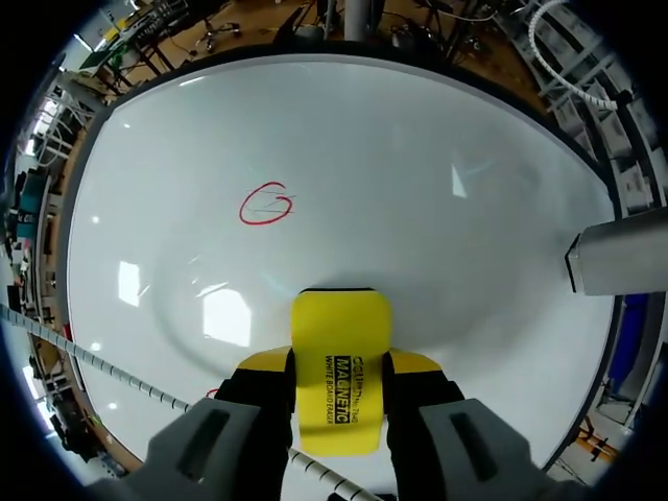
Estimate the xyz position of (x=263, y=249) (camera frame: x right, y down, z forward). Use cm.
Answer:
(-4.8, -0.4, 13.2)

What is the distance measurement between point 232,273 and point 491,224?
0.602 feet

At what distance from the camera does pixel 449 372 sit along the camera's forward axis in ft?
0.413

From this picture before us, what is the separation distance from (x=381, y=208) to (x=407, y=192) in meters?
0.021

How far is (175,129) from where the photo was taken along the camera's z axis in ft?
0.464

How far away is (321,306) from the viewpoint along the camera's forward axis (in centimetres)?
9.7

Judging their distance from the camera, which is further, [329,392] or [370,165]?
[370,165]

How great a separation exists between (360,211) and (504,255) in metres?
0.113

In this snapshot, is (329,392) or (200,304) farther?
(200,304)

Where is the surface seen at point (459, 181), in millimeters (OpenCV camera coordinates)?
(86, -53, 134)

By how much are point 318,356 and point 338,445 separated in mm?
56

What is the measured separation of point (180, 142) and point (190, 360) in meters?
0.186

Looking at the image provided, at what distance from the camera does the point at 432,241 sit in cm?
13.1

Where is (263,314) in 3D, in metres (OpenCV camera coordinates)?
(-0.048, 0.037, 0.130)

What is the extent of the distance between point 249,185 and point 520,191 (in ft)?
0.698

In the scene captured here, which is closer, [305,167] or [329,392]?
[329,392]

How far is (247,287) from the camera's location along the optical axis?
13.1 centimetres

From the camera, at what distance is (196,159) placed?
5.44 inches

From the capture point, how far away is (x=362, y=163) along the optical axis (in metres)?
0.135

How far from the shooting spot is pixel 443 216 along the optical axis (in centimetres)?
13.2

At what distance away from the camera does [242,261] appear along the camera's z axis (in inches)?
5.20
